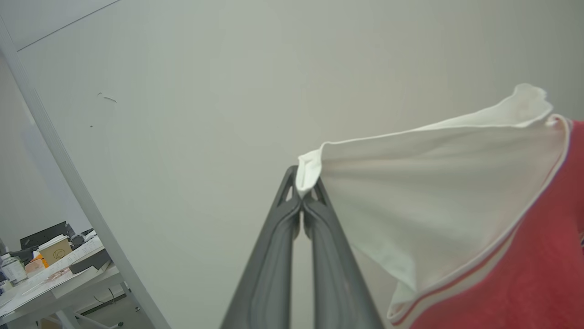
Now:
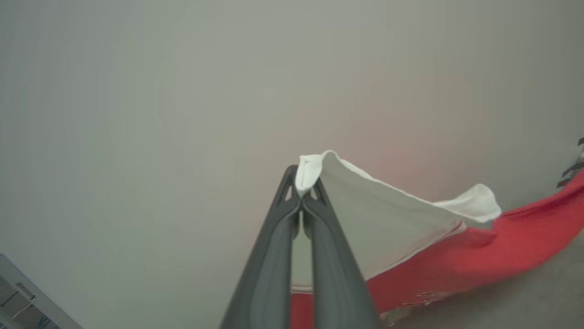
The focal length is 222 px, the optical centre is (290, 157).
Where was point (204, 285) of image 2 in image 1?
out of view
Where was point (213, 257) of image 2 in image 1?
out of view
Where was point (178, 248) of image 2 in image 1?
out of view
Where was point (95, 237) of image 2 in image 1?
out of view
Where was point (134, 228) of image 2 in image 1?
out of view
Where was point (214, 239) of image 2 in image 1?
out of view
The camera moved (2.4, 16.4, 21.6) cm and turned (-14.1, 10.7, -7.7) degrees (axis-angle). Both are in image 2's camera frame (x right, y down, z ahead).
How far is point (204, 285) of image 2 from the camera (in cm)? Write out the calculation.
Match in image 1: out of view, so can't triangulate
Depth ≈ 35.6 cm
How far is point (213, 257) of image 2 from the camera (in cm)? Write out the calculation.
Match in image 1: out of view, so can't triangulate
Depth ≈ 33.7 cm
